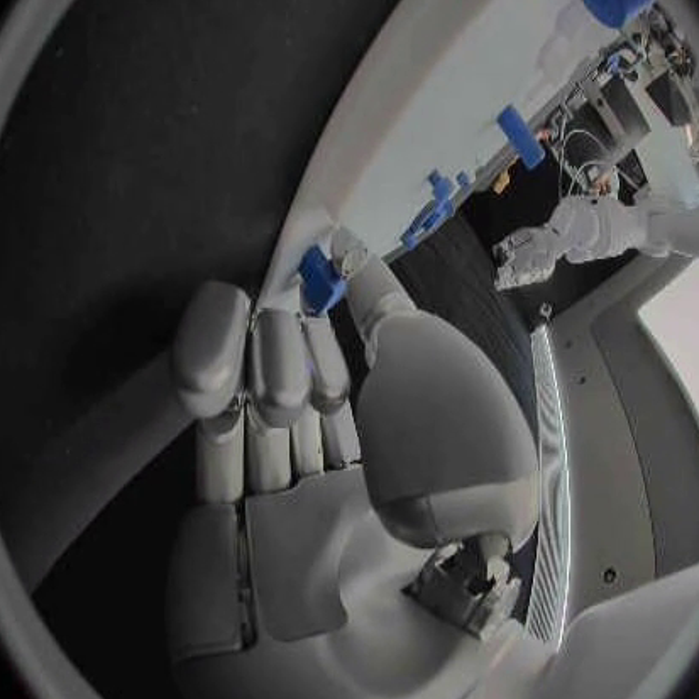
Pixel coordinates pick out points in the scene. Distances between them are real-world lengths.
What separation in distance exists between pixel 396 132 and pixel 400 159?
0.02 m

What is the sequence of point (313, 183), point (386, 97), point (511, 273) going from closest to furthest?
1. point (386, 97)
2. point (313, 183)
3. point (511, 273)

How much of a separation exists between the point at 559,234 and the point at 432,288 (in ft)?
2.75

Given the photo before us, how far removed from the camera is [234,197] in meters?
0.06

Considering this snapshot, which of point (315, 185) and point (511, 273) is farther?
point (511, 273)

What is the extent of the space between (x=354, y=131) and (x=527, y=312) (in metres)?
3.31

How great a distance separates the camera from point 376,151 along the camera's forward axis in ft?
0.20

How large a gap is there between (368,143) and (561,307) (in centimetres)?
345.0

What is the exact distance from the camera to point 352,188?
72 mm

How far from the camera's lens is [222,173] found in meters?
0.05

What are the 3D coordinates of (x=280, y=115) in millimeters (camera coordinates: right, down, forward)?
(-19, -50, 47)

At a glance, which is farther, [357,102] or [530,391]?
[530,391]

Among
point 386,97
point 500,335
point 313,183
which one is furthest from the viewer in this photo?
point 500,335

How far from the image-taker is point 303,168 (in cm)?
7.3

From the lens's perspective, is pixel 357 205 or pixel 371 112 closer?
pixel 371 112

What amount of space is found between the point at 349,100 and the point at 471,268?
1953 millimetres

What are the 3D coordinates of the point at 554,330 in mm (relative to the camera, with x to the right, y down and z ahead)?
(2513, -150, 2120)

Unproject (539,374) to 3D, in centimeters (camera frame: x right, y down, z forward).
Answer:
(189.9, 23.1, 181.8)

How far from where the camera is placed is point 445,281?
4.078 feet

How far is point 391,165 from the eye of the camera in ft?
0.25

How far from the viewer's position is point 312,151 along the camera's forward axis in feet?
0.22

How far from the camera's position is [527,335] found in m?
2.16
